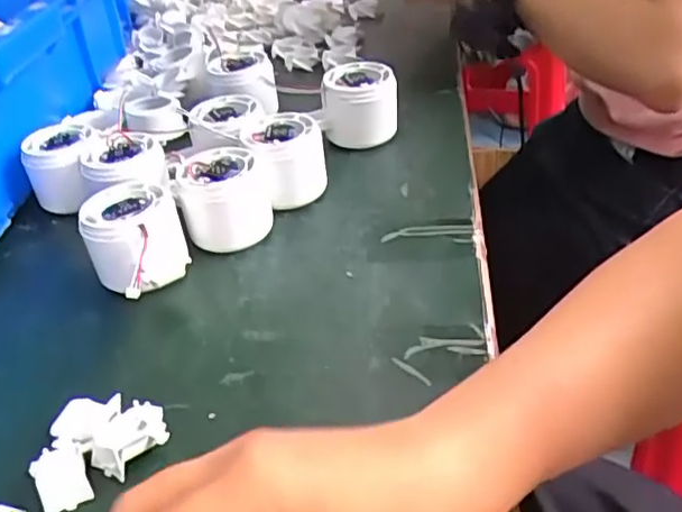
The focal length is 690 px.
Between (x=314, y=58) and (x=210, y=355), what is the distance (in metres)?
0.408

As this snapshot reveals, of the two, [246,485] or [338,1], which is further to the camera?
[338,1]

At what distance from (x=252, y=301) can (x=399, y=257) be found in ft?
0.312

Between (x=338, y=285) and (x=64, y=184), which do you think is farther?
(x=64, y=184)

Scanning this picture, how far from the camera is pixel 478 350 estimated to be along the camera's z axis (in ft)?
1.171

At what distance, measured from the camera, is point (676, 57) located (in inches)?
20.70

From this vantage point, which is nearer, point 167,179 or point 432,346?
point 432,346

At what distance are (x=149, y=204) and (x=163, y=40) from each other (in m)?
0.408

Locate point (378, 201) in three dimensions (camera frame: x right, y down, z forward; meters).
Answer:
(0.026, -0.038, 0.481)

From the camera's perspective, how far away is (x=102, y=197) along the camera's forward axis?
42.5 centimetres

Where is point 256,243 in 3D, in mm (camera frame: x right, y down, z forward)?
(-56, -9, 454)

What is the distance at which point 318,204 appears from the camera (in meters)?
0.489

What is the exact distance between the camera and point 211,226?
1.430 ft

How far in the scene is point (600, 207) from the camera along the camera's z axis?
2.422 ft

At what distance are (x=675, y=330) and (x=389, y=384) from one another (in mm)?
131

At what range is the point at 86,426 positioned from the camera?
328 mm

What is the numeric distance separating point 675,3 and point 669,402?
1.086 feet

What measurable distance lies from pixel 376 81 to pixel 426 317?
0.707 ft

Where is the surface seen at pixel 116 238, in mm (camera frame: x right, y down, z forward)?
(-131, -10, 395)

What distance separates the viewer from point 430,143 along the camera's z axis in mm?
543

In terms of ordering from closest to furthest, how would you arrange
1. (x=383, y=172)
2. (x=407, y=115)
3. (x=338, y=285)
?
1. (x=338, y=285)
2. (x=383, y=172)
3. (x=407, y=115)

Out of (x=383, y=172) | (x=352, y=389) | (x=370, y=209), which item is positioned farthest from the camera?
(x=383, y=172)

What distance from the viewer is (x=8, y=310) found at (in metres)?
0.414
